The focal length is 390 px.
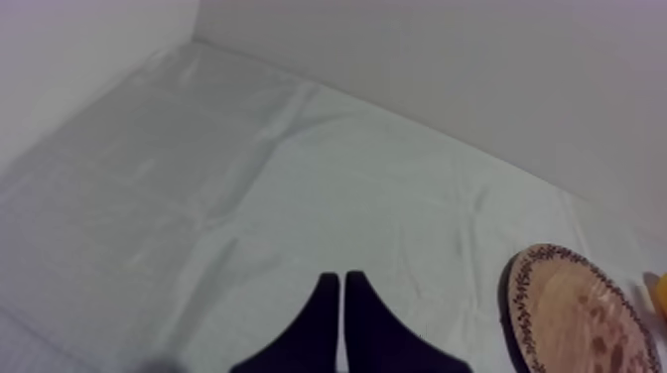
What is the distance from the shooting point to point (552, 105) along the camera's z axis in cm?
50.0

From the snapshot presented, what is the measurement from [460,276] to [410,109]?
291mm

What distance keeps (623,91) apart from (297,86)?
50.6cm

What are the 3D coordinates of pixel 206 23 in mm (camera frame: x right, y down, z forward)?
(-208, -274, 565)

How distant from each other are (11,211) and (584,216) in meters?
0.77

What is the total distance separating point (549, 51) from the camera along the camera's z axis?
454mm

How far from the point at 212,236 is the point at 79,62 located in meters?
0.27

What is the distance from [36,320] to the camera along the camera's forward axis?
0.753ft

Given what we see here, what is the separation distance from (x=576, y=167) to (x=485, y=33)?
27.6 cm

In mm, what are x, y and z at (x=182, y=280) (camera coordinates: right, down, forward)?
(-126, 75, 296)

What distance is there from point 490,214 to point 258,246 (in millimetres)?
297

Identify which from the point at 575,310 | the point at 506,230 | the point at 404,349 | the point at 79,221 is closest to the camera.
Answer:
the point at 404,349

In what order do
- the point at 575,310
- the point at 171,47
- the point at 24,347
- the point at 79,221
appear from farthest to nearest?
the point at 171,47, the point at 575,310, the point at 79,221, the point at 24,347

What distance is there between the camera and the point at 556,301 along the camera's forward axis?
14.54 inches

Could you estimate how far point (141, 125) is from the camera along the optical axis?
40.7cm

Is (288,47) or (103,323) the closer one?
(103,323)

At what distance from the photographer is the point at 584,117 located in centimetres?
49.4

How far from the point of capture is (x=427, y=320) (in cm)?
32.7

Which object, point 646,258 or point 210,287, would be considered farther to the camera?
point 646,258

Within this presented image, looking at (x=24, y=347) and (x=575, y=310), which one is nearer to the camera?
(x=24, y=347)

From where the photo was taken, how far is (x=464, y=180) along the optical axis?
50.2cm

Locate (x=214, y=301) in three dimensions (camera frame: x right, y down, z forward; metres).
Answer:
(-0.095, 0.090, 0.291)

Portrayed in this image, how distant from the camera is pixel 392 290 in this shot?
0.34 metres
